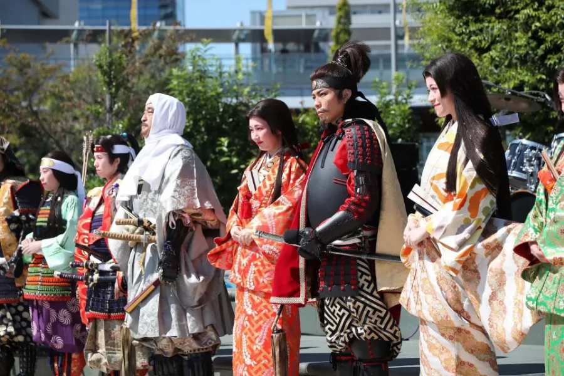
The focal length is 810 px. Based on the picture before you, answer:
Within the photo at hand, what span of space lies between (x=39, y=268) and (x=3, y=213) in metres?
0.68

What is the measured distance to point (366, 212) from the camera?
12.0 ft

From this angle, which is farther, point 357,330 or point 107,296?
point 107,296

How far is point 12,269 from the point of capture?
618 cm

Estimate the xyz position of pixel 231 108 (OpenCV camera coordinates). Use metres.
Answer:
(-0.87, -1.36, 13.95)

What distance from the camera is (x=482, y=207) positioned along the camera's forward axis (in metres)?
3.19

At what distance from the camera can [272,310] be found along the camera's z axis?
4.18 m

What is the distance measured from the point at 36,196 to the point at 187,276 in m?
2.17

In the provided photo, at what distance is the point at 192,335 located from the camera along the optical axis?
478 centimetres

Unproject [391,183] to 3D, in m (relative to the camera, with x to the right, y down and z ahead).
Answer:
(0.51, -0.02, 3.78)

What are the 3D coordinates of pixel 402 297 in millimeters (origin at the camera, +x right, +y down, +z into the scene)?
(510, 462, 3424)

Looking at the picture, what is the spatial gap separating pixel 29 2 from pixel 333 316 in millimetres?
37999

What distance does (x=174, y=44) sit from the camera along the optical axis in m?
22.7

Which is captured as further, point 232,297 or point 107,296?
point 232,297

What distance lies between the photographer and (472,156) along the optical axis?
126 inches

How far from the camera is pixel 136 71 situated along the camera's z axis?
21.1m

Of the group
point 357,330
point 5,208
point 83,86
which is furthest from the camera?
point 83,86

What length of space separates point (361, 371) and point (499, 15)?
937 centimetres

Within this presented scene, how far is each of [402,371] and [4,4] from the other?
34.9 m

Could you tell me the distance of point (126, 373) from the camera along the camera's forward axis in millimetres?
4902

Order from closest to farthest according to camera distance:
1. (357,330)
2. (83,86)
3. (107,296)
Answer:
(357,330) → (107,296) → (83,86)

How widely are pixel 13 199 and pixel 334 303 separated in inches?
140

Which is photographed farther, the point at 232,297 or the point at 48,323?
the point at 232,297
